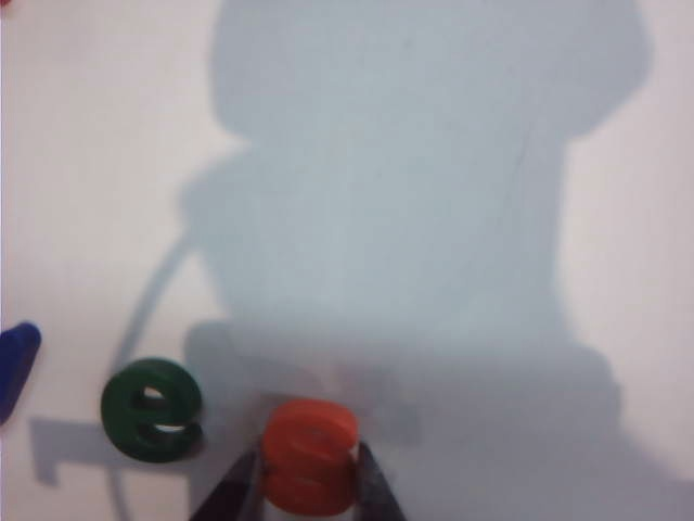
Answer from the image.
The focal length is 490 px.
How far away from the viewer does the point at x=513, y=48 sit?
=> I'd say 93 millimeters.
For this image, determine the depth of the white table at x=434, y=164.
=> Roughly 99 millimeters from the viewpoint.
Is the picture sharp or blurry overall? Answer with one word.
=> Blurry
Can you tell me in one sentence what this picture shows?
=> A gripper is at a red object on a white surface, with a green letter e and part of a blue object to the left and a large shadow cast across the scene.
Where along the depth axis is the point at x=567, y=106, counting from the camera?
=> The camera is 94 millimeters from the point at x=567, y=106.
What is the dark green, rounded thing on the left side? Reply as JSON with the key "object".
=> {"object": "letter e"}
